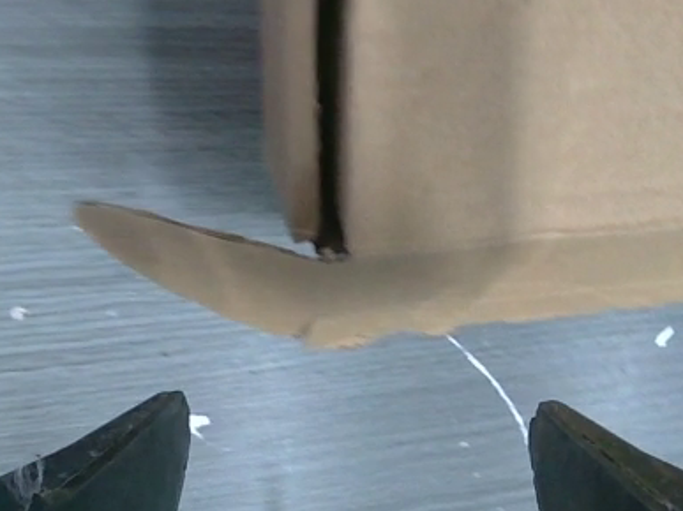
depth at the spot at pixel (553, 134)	0.13 m
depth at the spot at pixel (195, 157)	0.19 m
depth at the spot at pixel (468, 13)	0.12 m
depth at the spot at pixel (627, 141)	0.14 m
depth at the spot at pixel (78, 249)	0.20 m
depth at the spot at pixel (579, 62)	0.13 m
